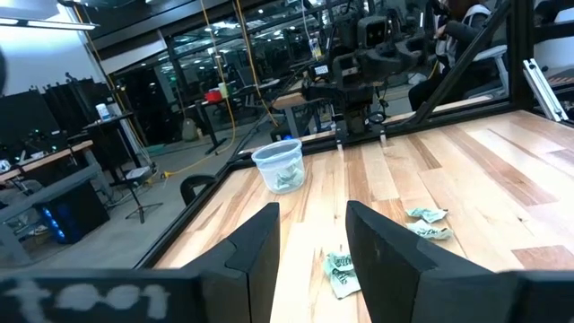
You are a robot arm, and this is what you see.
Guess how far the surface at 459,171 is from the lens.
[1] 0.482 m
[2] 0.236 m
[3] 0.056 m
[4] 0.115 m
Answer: [1] 0.482 m
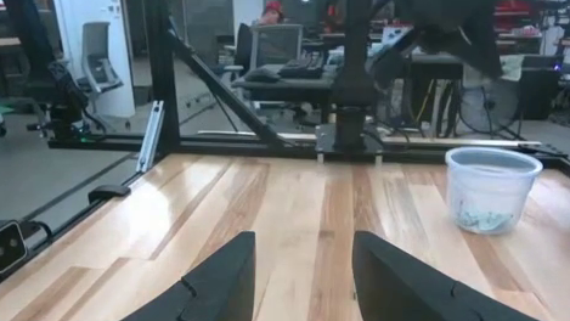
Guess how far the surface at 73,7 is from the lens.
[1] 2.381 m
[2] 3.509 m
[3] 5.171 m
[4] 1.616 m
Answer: [2] 3.509 m
